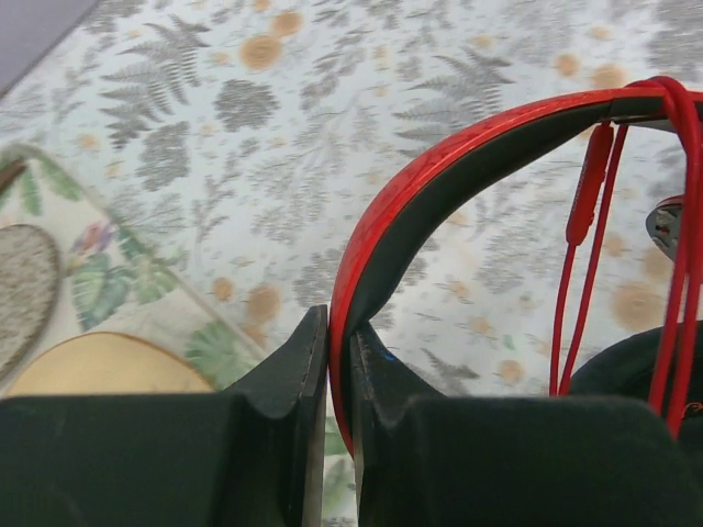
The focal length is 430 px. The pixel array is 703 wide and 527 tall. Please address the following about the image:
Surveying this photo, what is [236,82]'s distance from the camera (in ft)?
1.378

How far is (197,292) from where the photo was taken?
0.380 m

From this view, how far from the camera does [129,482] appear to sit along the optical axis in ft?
0.098

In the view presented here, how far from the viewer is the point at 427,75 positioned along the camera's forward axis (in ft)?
1.327

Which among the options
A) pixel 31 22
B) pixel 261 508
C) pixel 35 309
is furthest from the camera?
pixel 31 22

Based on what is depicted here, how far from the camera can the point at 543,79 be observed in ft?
1.292

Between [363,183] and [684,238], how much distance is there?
27.9cm

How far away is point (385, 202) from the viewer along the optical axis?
11.9 cm

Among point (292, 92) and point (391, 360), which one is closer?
point (391, 360)

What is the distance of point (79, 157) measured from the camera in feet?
1.372

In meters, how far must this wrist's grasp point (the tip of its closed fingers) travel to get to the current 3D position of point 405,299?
0.221

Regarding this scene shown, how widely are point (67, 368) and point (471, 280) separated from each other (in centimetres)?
34.0

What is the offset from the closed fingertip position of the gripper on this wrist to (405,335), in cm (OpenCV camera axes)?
(5.4, 3.8, 20.9)

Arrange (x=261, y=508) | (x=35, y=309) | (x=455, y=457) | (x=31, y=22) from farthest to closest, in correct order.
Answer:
(x=31, y=22)
(x=35, y=309)
(x=261, y=508)
(x=455, y=457)

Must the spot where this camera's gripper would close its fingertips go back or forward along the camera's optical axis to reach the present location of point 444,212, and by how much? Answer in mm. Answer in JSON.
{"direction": "back", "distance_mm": 32}

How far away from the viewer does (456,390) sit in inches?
13.62

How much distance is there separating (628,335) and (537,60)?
0.258 meters

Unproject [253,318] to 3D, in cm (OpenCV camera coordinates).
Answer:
(-7.7, 4.4, 37.1)

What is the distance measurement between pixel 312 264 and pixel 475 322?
146 millimetres

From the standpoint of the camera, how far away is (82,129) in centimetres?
42.5

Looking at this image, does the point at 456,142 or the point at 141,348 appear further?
the point at 141,348

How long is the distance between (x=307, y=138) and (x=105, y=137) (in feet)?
0.659

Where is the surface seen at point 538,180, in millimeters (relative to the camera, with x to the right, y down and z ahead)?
(172, -76, 375)

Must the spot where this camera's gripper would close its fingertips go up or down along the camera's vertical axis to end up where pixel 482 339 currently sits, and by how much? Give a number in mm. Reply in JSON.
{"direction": "down", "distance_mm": 41}

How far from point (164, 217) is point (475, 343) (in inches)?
11.72

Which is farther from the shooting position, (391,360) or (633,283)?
(633,283)

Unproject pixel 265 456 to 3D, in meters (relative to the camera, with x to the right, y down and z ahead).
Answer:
(-0.009, 0.021, 0.049)
